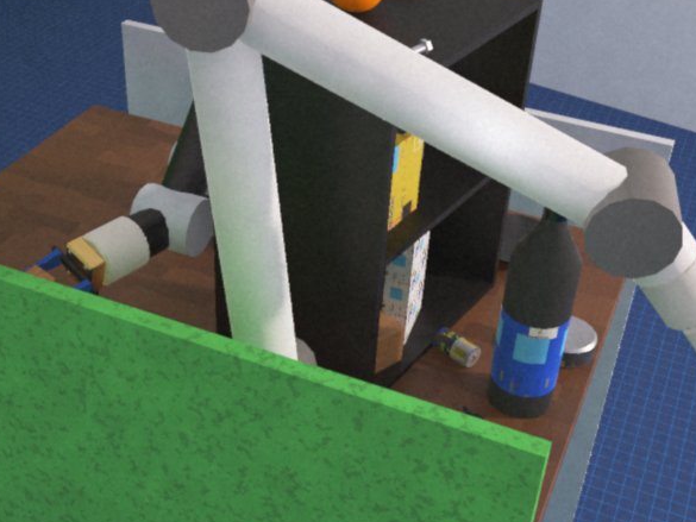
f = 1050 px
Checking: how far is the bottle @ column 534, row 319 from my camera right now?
1.31 m.

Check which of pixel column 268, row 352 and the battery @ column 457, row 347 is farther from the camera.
The battery @ column 457, row 347.

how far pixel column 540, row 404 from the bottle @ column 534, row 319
0.15 m.

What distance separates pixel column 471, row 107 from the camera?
0.99 m.

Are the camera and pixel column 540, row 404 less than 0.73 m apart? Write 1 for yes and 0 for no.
0

